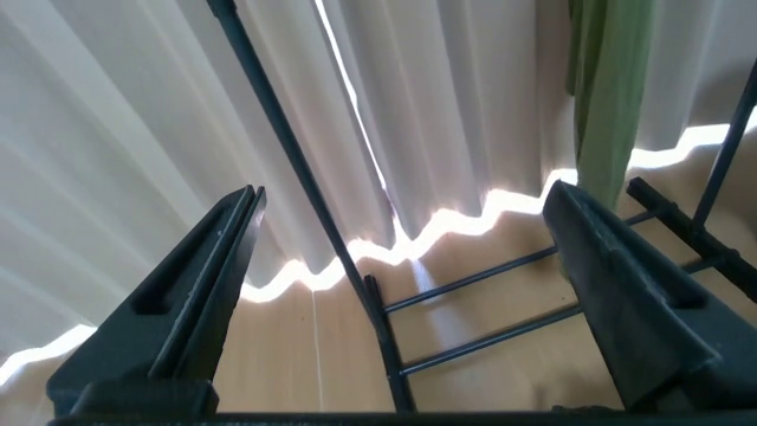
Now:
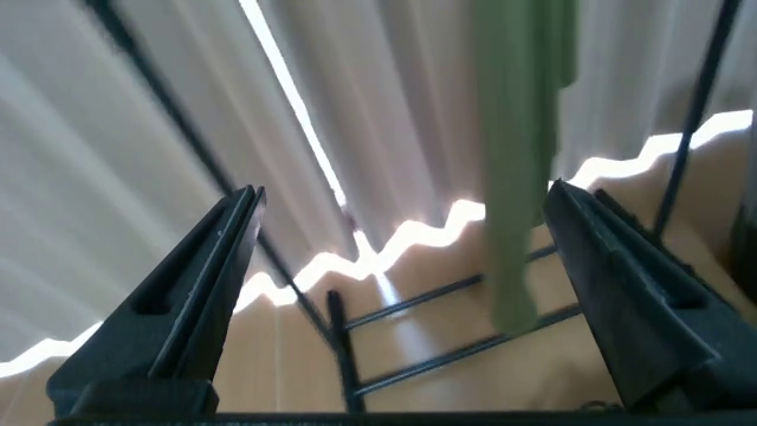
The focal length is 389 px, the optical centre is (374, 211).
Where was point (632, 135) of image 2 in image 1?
[668, 126]
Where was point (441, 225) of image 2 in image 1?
[477, 213]
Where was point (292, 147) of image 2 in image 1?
[343, 130]
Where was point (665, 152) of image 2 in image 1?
[701, 143]
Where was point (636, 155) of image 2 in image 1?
[673, 146]
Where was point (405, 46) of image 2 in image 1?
[458, 32]
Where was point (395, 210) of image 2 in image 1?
[432, 197]
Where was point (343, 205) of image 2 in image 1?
[386, 190]
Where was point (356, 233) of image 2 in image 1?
[395, 219]
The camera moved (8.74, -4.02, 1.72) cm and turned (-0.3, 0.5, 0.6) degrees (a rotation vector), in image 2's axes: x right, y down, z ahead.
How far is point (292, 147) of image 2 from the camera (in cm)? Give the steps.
Match in image 1: (343, 130)
Lens distortion: small
Without the rotation = (343, 130) rotated by (0.3, -0.5, -0.6) degrees = (339, 128)
Parallax in x = 339 − 292 = 47 px
Pixels from centre = 339 − 374 = -35 px
Depth = (focal length × move right − pixels from centre × move ahead) ÷ parallax = (389 × 8.74 − (-35) × 1.72) ÷ 47 = (3399.86 − (-60.2)) ÷ 47 = 3460.06 ÷ 47 = 73.6 cm
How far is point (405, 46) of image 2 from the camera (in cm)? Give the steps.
Match in image 1: (458, 32)
Lens distortion: small
Without the rotation = (458, 32) rotated by (0.3, -0.5, -0.6) degrees = (453, 29)
Parallax in x = 453 − 405 = 48 px
Pixels from centre = 453 − 374 = 79 px
Depth = (focal length × move right − pixels from centre × move ahead) ÷ parallax = (389 × 8.74 − 79 × 1.72) ÷ 48 = (3399.86 − 135.88) ÷ 48 = 3263.98 ÷ 48 = 68.0 cm
